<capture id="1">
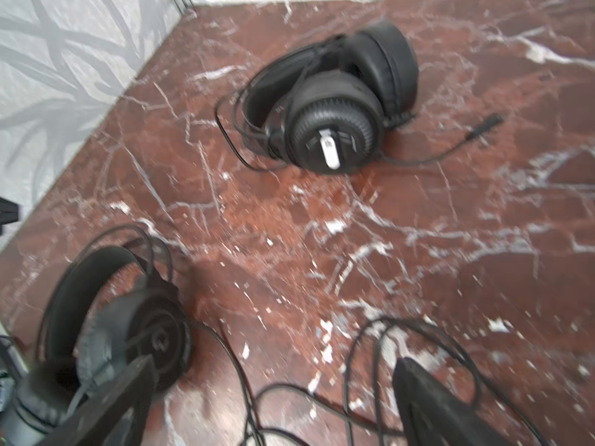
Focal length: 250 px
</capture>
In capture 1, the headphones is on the left.
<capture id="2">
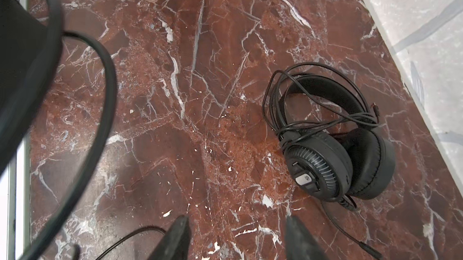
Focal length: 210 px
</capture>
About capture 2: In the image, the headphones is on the right.
